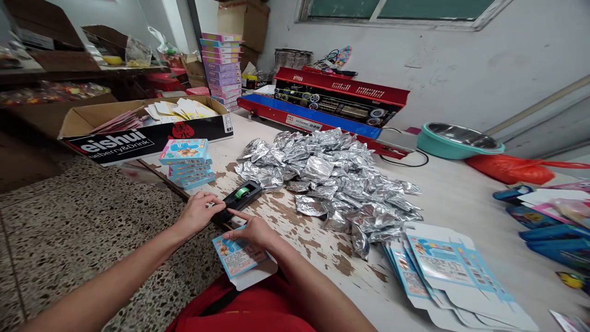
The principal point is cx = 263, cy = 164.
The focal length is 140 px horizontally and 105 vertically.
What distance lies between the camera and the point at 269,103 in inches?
36.56

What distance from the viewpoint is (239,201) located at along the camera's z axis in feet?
1.34

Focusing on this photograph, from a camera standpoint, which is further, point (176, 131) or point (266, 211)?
point (176, 131)

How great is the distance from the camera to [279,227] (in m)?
0.41

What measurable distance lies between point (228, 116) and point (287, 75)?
466 mm

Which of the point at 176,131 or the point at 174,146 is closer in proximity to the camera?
the point at 174,146

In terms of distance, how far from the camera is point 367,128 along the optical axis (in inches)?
28.17

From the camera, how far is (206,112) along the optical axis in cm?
67.6

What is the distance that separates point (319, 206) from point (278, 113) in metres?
0.62

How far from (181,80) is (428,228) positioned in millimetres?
3569

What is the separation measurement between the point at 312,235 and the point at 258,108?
827 mm

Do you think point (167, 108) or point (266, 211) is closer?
point (266, 211)

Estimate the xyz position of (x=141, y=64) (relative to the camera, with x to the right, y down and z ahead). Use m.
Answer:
(-1.310, -1.415, 1.535)

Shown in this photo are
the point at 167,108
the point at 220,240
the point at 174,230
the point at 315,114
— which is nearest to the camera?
the point at 174,230

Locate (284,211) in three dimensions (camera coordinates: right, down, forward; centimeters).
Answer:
(6.4, 19.9, 44.5)

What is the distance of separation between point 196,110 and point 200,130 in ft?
0.94

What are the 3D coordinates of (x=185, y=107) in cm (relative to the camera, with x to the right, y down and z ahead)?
(-34.8, -33.5, 64.1)

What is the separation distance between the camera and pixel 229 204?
41.0 centimetres

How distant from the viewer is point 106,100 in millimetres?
1302

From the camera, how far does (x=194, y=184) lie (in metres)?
0.48

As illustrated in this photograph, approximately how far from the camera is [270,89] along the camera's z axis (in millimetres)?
1154

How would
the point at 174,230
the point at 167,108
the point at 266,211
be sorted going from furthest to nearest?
the point at 167,108 → the point at 266,211 → the point at 174,230

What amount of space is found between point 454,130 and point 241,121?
3.925 feet
